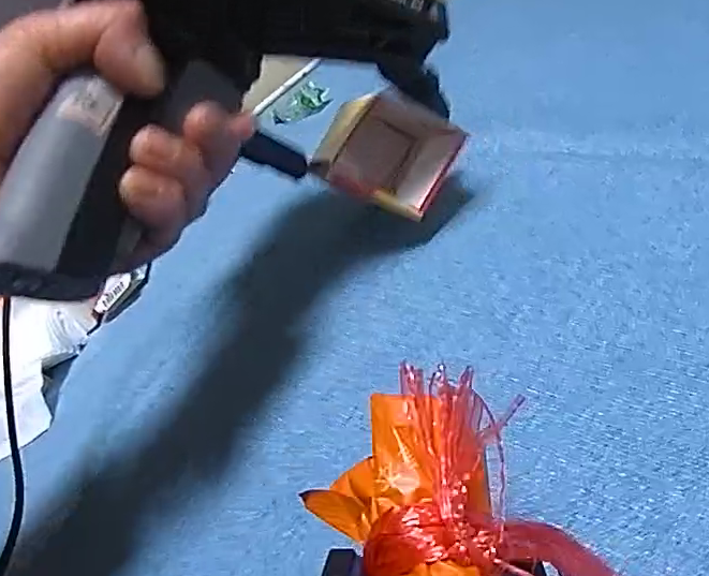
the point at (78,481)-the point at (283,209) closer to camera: the point at (78,481)
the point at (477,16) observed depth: 22.3 inches
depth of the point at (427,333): 9.6 inches
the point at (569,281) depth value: 8.8 inches
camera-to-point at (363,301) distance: 11.2 inches
